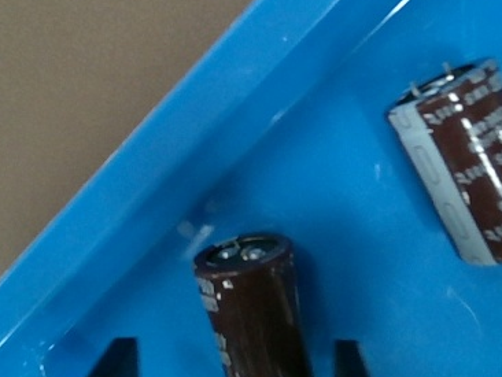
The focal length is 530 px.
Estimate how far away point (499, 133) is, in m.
0.126
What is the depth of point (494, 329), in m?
0.163
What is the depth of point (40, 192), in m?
0.175
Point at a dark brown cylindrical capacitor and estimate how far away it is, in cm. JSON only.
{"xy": [246, 276], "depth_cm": 13.7}
